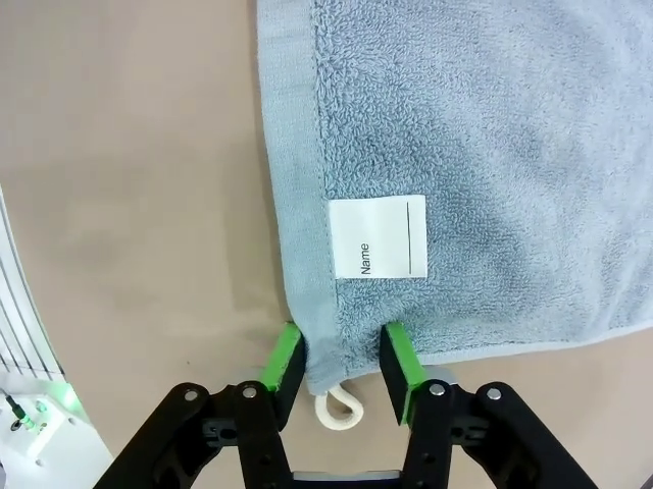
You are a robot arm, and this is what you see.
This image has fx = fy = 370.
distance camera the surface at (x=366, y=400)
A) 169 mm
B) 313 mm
A

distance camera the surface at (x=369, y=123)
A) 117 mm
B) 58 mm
A

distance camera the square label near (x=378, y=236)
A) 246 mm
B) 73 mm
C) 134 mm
C

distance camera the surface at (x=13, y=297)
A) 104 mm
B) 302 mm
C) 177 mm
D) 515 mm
B

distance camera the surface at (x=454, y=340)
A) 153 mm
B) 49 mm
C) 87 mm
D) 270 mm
A

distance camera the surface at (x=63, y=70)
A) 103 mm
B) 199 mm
A

